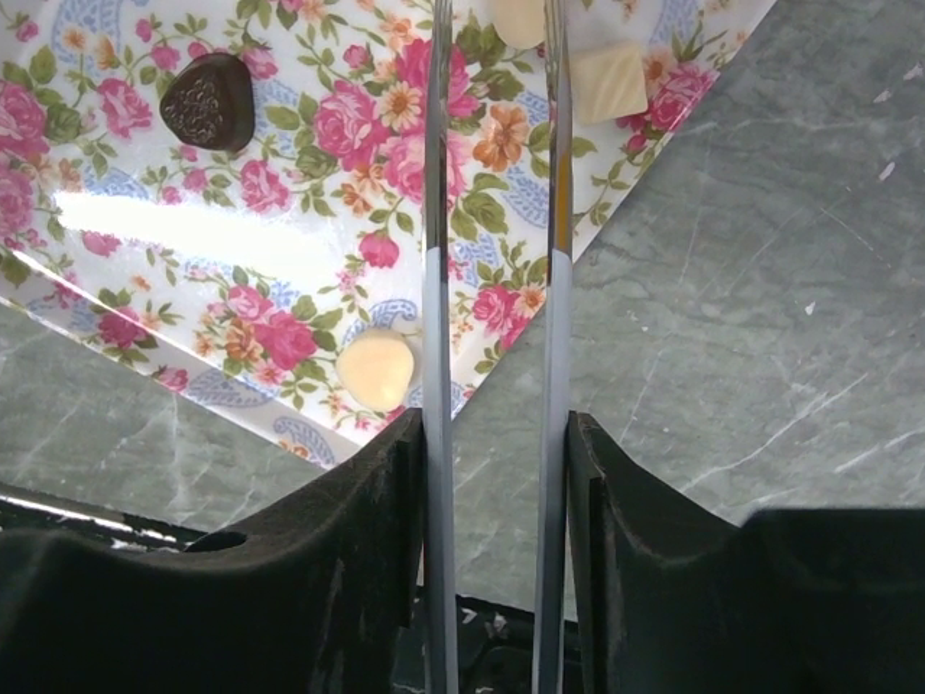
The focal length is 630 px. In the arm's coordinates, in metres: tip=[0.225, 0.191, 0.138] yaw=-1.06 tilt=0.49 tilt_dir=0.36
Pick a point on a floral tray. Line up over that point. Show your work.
Floral tray: pixel (208, 260)
Going straight down, the gripper lands at: (490, 276)
Offset right in the image ≈ -0.112 m
Offset up in the image ≈ 0.010 m
Image right, in the arm's axes = (cos(yaw), sin(yaw)) = (cos(-1.06), sin(-1.06)) = (0.489, -0.872)
Image up, in the arm's axes = (-sin(yaw), cos(yaw)) = (0.872, 0.489)
Move = offset right × image right + offset up × image up = -0.112 × (0.489, -0.872) + 0.010 × (0.872, 0.489) = (-0.046, 0.103) m
New position = tip + move = (0.225, 0.191) + (-0.046, 0.103) = (0.179, 0.294) m
Length of the move = √((-0.046)² + 0.103²) = 0.113 m
Lined up to begin with (within 0.02 m)? 0.113 ≥ 0.02, so no
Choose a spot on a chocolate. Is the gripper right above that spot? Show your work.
Chocolate: pixel (208, 97)
Going straight down, the gripper lands at: (490, 276)
Offset right in the image ≈ -0.095 m
Offset up in the image ≈ 0.072 m
Image right, in the arm's axes = (cos(yaw), sin(yaw)) = (cos(-1.06), sin(-1.06)) = (0.489, -0.872)
Image up, in the arm's axes = (-sin(yaw), cos(yaw)) = (0.872, 0.489)
Move = offset right × image right + offset up × image up = -0.095 × (0.489, -0.872) + 0.072 × (0.872, 0.489) = (0.016, 0.118) m
New position = tip + move = (0.225, 0.191) + (0.016, 0.118) = (0.241, 0.309) m
Length of the move = √(0.016² + 0.118²) = 0.119 m
Lined up (within 0.02 m)? 0.119 ≥ 0.02, so no
